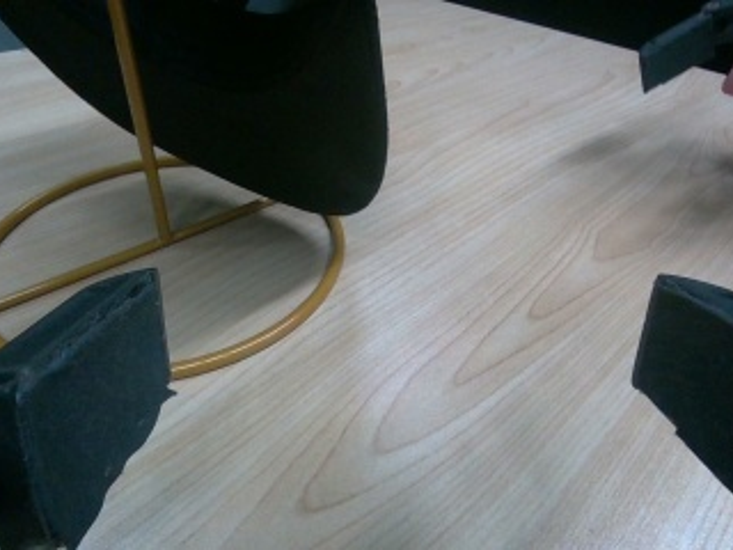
What is the depth value of pixel x=598, y=388? Use a full sentence.
Answer: The z-distance from the camera to pixel x=598, y=388 is 17.8 centimeters.
In this picture, how far from the camera is pixel x=170, y=457? Use a full sentence.
Answer: Pixel x=170, y=457 appears at a camera distance of 14.8 centimeters.
Could you estimate how far pixel x=550, y=53 is from the camera? Use a full sentence.
Answer: Measured from the camera, pixel x=550, y=53 is 49.4 centimeters away.
Of pixel x=541, y=493 and pixel x=49, y=49, which one is farther from the camera? Use a full sentence.
Answer: Depth comparison of pixel x=49, y=49 and pixel x=541, y=493: the farther is pixel x=49, y=49.
